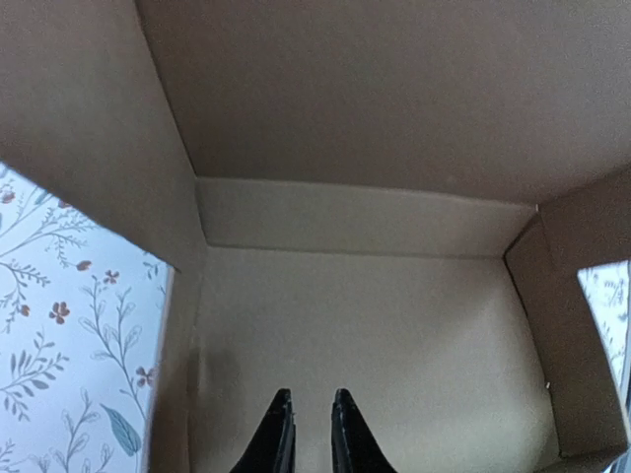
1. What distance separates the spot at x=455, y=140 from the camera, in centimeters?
About 14.9 centimeters
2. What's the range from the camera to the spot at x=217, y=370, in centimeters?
About 17.8 centimeters
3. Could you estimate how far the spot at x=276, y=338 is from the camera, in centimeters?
About 19.7 centimeters
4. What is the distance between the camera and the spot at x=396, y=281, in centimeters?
About 23.6 centimeters
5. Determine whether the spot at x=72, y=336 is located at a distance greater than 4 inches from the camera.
Yes
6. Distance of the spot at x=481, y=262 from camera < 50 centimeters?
Yes
